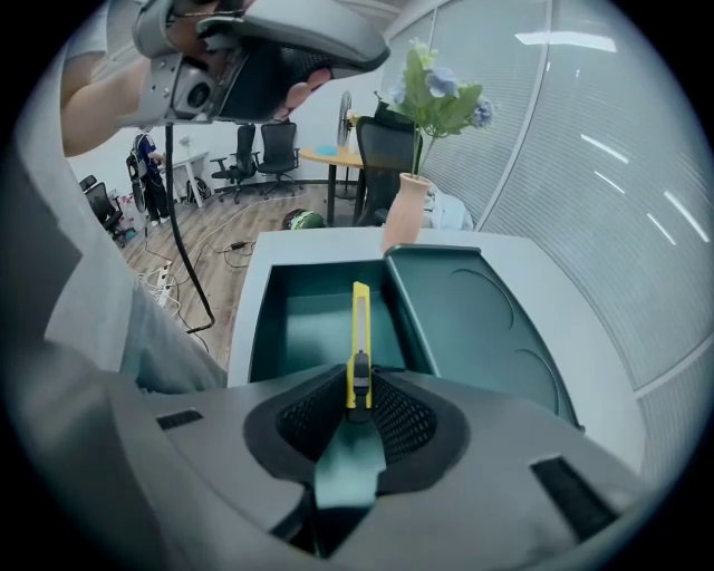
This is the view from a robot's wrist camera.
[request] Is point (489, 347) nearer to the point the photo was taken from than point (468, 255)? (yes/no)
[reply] yes
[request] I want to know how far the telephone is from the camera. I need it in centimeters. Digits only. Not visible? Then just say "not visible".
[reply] not visible
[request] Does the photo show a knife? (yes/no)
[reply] yes
